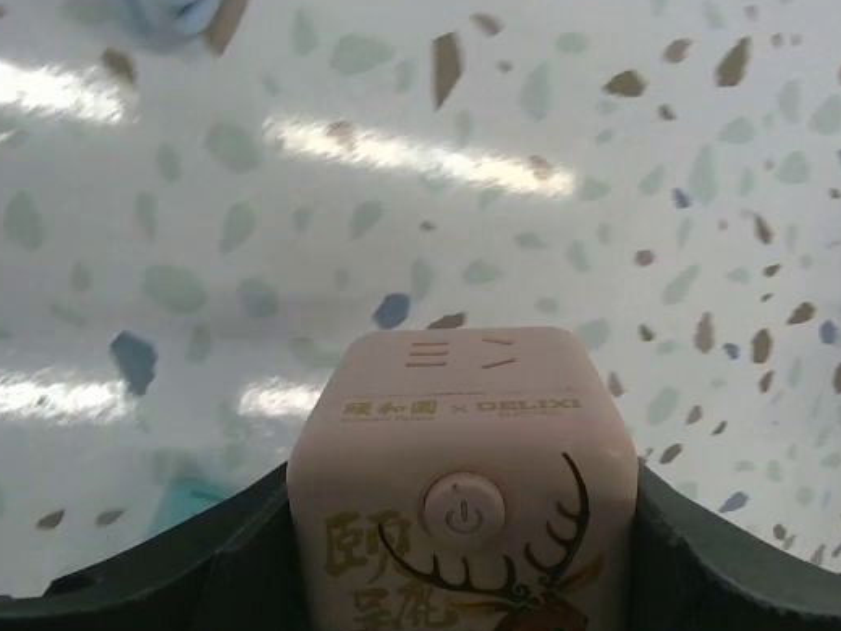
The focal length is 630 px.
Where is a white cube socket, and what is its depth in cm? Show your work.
Pixel: (464, 471)
Opposite edges: (296, 524), (632, 509)
Size in the image = √((632 − 296)² + (524 − 509)²) = 336 px
True size ≈ 5.3 cm
Distance from the camera = focal length × true size / size in the image = 630 × 5.3 / 336 = 9.9 cm
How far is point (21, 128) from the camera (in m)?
0.182
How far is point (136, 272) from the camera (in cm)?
20.3
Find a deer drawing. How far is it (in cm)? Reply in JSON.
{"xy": [539, 618], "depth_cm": 10.5}
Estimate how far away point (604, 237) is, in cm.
27.2
